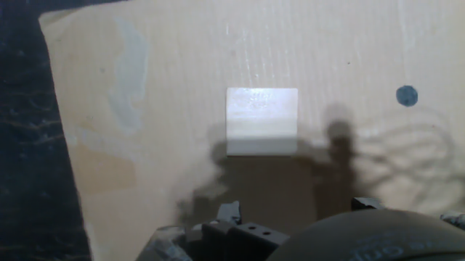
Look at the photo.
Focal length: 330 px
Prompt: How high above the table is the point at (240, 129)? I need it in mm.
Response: 62 mm

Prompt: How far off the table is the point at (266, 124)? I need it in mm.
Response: 62 mm

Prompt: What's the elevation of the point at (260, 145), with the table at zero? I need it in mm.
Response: 62 mm

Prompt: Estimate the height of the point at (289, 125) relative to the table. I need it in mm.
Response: 61 mm

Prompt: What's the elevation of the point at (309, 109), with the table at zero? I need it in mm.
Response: 0 mm

